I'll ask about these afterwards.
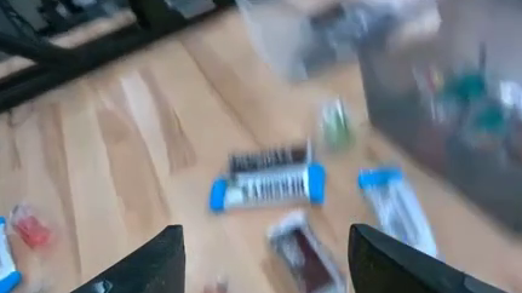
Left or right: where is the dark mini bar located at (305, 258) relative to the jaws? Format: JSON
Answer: {"value": "right"}
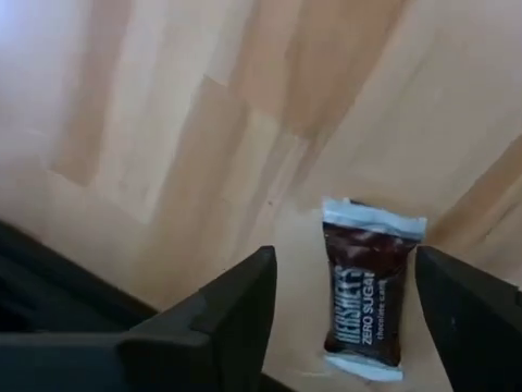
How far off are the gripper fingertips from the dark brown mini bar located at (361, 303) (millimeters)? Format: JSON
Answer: {"value_mm": 22}
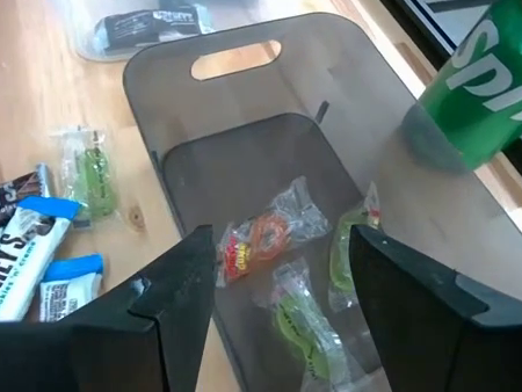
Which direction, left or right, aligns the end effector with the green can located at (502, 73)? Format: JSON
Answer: {"value": "right"}
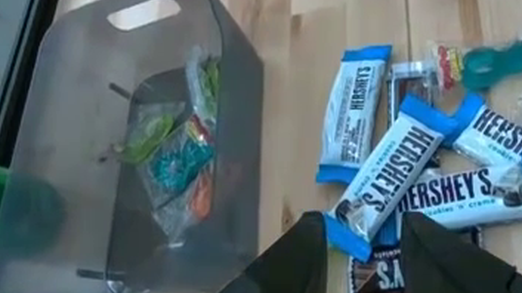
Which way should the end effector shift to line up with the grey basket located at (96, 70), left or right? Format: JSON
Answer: {"value": "left"}
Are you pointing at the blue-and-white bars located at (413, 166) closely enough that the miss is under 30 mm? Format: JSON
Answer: {"value": false}
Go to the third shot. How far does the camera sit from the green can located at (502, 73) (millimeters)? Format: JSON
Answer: {"value_mm": 196}
